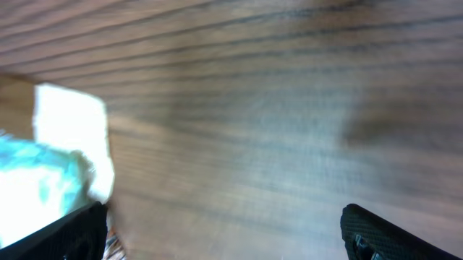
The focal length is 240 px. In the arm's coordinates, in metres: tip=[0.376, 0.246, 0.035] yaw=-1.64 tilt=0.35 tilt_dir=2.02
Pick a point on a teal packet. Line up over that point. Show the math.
Teal packet: at (36, 181)
Going straight down, the gripper lands at: (251, 154)
Error right in the image ≈ -0.136 m
Error up in the image ≈ -0.032 m
Image right, in the arm's axes = (cos(yaw), sin(yaw)) = (cos(-1.64), sin(-1.64)) = (-0.069, -0.998)
Image up, in the arm's axes = (-sin(yaw), cos(yaw)) = (0.998, -0.069)
Move = error right × image right + error up × image up = -0.136 × (-0.069, -0.998) + (-0.032) × (0.998, -0.069) = (-0.023, 0.138) m
Goal = tip + move = (0.376, 0.246) + (-0.023, 0.138) = (0.353, 0.384) m
Length of the move = √((-0.023)² + 0.138²) = 0.140 m
Lined up before the move (within 0.02 m)? 0.140 ≥ 0.02, so no
